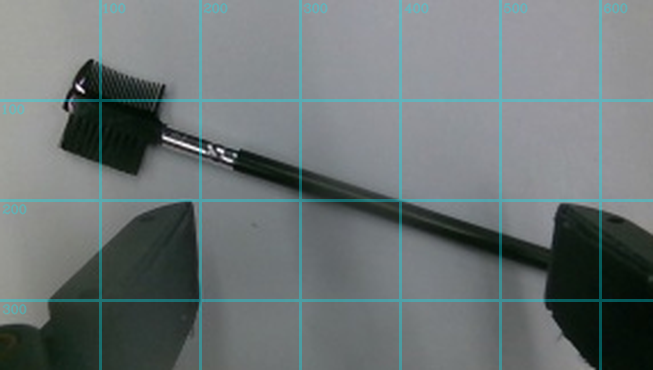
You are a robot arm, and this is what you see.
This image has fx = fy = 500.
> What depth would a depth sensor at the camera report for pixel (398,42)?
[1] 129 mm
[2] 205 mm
1
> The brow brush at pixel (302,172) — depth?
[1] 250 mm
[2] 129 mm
2
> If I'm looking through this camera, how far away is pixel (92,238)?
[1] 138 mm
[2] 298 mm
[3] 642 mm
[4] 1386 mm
1
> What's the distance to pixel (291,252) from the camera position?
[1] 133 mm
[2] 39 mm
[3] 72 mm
1
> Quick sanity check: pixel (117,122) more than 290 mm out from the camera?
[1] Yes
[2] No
2
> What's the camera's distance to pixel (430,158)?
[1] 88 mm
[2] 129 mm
2
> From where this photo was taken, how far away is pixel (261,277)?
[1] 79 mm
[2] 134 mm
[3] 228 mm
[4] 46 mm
2
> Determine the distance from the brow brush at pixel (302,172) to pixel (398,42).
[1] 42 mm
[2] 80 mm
1
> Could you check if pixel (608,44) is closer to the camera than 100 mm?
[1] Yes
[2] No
2
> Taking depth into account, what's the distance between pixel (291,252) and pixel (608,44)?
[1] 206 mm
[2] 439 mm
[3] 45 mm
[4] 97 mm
4
